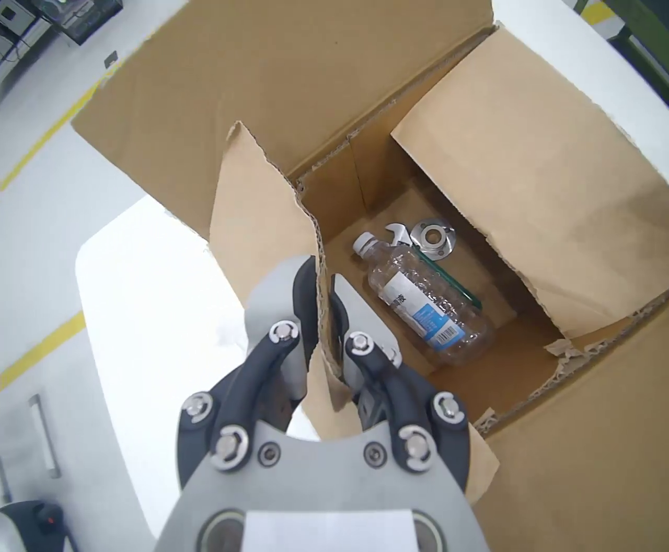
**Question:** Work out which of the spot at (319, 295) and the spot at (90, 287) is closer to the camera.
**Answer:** the spot at (319, 295)

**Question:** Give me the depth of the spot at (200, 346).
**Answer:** about 15.6 inches

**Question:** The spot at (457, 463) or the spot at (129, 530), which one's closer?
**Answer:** the spot at (457, 463)

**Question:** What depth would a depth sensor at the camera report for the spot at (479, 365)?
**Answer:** about 9.6 inches

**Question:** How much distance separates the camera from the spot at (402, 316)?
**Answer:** about 10.9 inches

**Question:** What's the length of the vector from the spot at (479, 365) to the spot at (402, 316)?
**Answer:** about 3.5 inches

